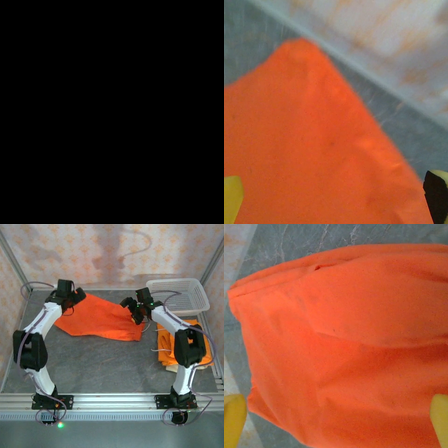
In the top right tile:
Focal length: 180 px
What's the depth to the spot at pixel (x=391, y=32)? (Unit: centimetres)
32.9

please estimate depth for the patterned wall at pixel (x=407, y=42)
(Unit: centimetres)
33.6

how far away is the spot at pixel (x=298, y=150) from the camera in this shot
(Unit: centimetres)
26.6

